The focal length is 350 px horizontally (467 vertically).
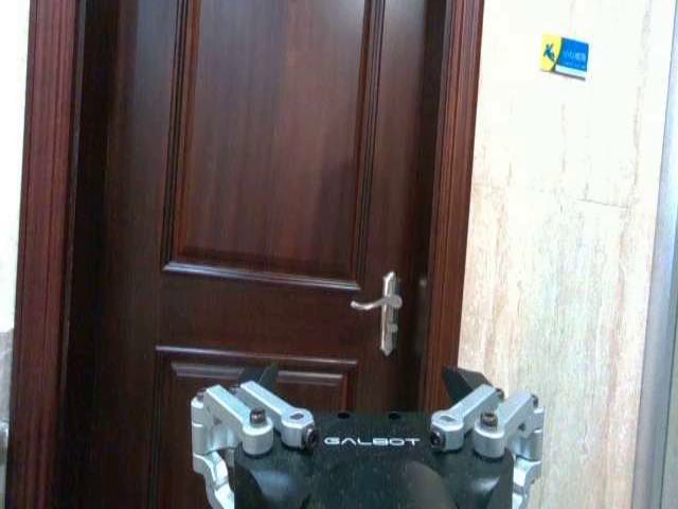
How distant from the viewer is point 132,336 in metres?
0.709

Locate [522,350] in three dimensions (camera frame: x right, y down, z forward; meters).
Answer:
(0.388, 0.158, 0.747)

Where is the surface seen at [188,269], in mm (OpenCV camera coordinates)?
(-329, 26, 724)

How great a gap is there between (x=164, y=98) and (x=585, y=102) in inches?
36.19

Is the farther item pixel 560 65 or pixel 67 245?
pixel 560 65

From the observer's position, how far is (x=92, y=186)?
0.656m

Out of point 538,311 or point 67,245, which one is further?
point 538,311

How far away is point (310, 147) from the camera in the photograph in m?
0.773

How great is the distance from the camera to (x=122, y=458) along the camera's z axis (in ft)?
2.324

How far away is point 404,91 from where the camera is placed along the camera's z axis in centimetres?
80.5

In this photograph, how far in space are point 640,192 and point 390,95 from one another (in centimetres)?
60.2

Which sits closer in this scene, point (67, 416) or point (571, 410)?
point (67, 416)

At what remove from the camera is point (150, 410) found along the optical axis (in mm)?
715

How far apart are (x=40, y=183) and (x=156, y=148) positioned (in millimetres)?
197

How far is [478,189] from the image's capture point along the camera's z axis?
735 mm

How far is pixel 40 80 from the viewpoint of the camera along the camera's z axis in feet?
1.928

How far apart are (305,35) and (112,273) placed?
1.828 ft

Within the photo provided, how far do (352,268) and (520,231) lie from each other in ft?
1.221

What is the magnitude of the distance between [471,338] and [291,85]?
0.569 meters

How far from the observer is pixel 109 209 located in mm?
699

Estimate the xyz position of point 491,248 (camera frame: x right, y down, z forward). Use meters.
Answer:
(0.314, -0.008, 0.738)
